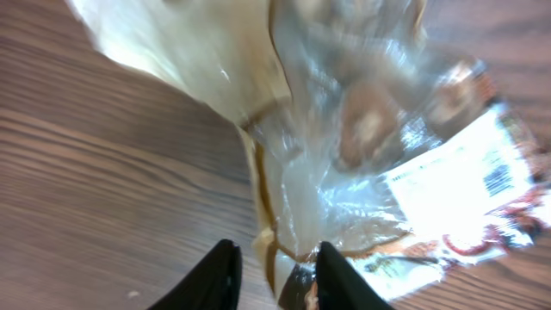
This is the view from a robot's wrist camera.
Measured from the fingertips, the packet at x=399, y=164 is 0.064 m away.
